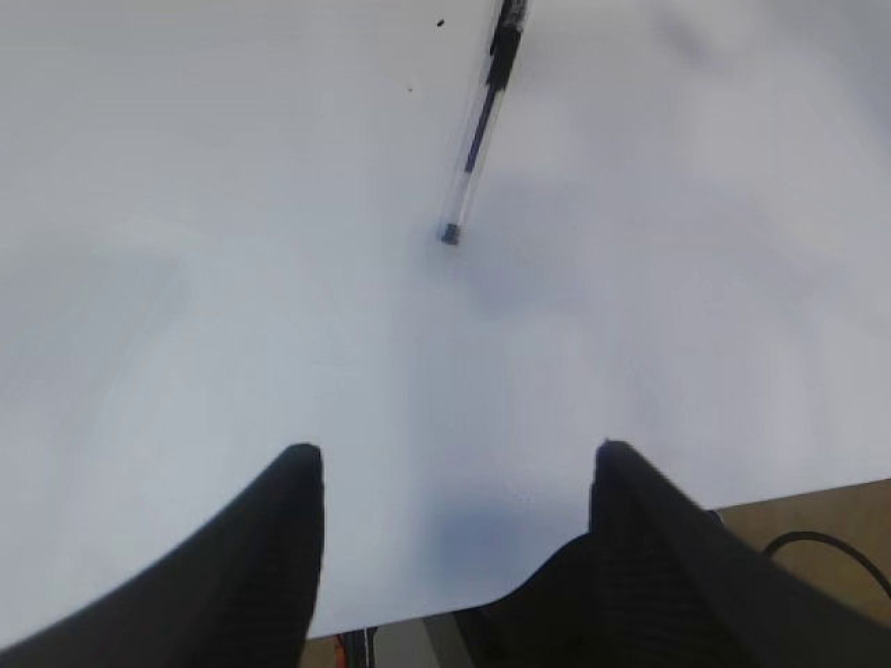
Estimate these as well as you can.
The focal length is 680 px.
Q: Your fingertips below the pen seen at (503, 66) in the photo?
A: yes
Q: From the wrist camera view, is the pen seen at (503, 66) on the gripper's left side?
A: no
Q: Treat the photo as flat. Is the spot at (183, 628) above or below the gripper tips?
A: below
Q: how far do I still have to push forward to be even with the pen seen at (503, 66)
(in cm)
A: 26.2cm
